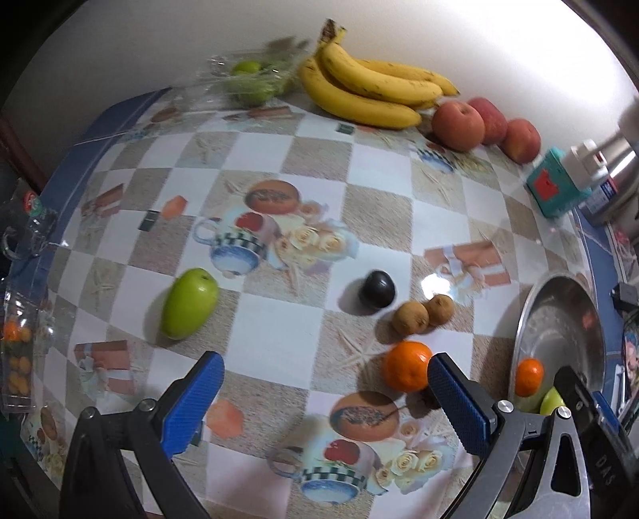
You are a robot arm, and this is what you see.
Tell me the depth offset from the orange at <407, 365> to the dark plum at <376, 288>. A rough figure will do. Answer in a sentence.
The depth of the dark plum at <376, 288> minus the depth of the orange at <407, 365> comes out to 3 centimetres.
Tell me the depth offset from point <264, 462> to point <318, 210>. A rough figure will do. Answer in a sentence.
The depth of point <318, 210> minus the depth of point <264, 462> comes out to 7 centimetres.
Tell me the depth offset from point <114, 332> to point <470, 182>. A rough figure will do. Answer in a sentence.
The depth of point <470, 182> minus the depth of point <114, 332> comes out to 8 centimetres.
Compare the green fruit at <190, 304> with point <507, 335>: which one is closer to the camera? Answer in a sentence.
Of the green fruit at <190, 304> and point <507, 335>, nearest the camera position is the green fruit at <190, 304>.
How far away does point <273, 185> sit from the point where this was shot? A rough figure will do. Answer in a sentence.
Point <273, 185> is at a depth of 22 centimetres.
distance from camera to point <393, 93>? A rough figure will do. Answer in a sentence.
Along the camera's viewing axis, point <393, 93> is 22 centimetres out.
